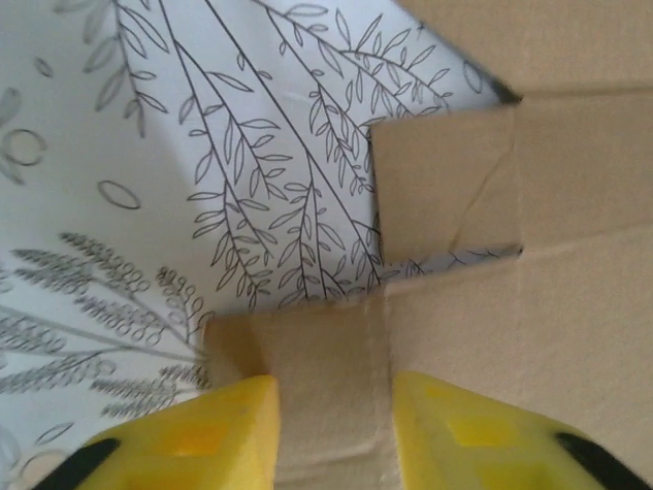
Input: Distance of the spot at pixel <449, 223> from the lens (cm)?
Output: 11.1 cm.
Input: Distance of the spot at pixel <529, 253> from the lens (cm)?
Output: 12.4 cm.
Input: Distance of the spot at pixel <621, 231> from the lens (cm)?
Output: 13.9 cm.
Input: Distance of the spot at pixel <527, 293> from the lens (cm)?
Output: 12.7 cm.
Input: Distance of the spot at pixel <366, 430> from the lens (cm)?
Output: 11.2 cm.
Input: Distance of the spot at pixel <316, 284> from the lens (cm)?
Output: 10.1 cm.
Input: Depth to the spot at pixel <64, 34>, please. (in cm)
Output: 6.9 cm.
